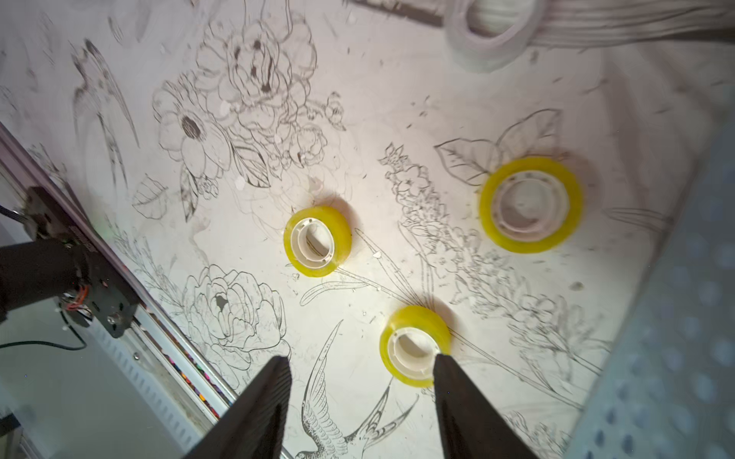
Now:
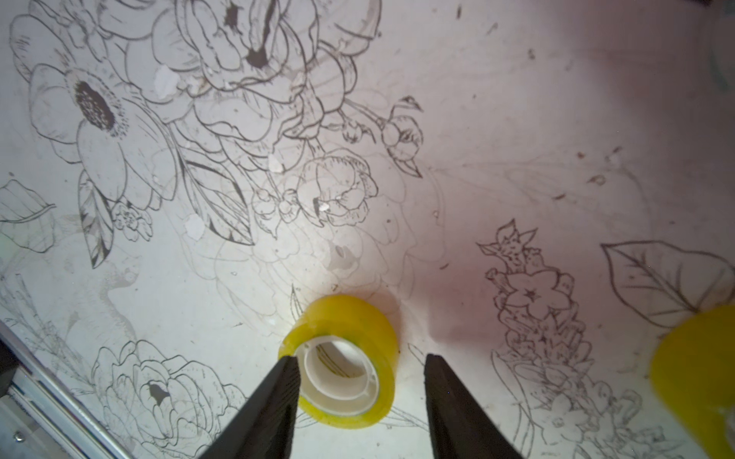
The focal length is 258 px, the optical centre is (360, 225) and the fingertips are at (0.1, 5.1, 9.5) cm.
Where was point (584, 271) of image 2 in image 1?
[430, 162]
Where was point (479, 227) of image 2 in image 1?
[376, 150]
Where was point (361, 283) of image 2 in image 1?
[326, 196]
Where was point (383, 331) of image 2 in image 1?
[339, 218]
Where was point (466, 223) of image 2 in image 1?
[370, 149]
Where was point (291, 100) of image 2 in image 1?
[282, 104]
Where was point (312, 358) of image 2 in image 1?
[302, 240]
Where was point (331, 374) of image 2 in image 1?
[314, 254]
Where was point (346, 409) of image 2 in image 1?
[318, 265]
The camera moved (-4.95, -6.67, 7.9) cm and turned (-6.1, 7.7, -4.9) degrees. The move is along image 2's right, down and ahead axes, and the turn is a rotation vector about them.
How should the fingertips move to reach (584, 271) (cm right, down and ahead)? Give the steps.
Match in image 1: (430, 162)
Lens distortion: small
Without the rotation = (430, 162) rotated by (6.1, -7.7, 4.9) degrees = (402, 139)
Disparity in x = 402 − 584 = -182 px
Pixels from centre = 402 − 360 = 42 px
Depth = (focal length × move right − pixels from centre × move ahead) ÷ disparity = (258 × (-4.95) − 42 × 7.9) ÷ (-182) = (-1277.1 − 331.8) ÷ (-182) = -1608.9 ÷ (-182) = 8.8 cm
Right of the camera = (x − centre x) × depth ÷ focal length = (584 − 360) × 8.8 ÷ 258 = 7.6 cm
Down from the camera = (y − centre y) × depth ÷ focal length = (271 − 225) × 8.8 ÷ 258 = 1.6 cm
From the fingertips = (right, down, depth) − fingertips = (7.6, 1.6, 8.8) − (0.1, 5.1, 9.5) = (7.5, -3.5, -0.7) cm
Between the fingers? no
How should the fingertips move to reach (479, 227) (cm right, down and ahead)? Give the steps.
Match in image 1: (376, 150)
Lens distortion: small
Without the rotation = (376, 150) rotated by (6.1, -7.7, 4.9) degrees = (349, 119)
Disparity in x = 349 − 479 = -130 px
Pixels from centre = 349 − 360 = -11 px
Depth = (focal length × move right − pixels from centre × move ahead) ÷ disparity = (258 × (-4.95) − (-11) × 7.9) ÷ (-130) = (-1277.1 − (-86.9)) ÷ (-130) = -1190.2 ÷ (-130) = 9.2 cm
Right of the camera = (x − centre x) × depth ÷ focal length = (479 − 360) × 9.2 ÷ 258 = 4.2 cm
Down from the camera = (y − centre y) × depth ÷ focal length = (227 − 225) × 9.2 ÷ 258 = 0.1 cm
From the fingertips = (right, down, depth) − fingertips = (4.2, 0.1, 9.2) − (0.1, 5.1, 9.5) = (4.1, -5.0, -0.3) cm
Between the fingers? no
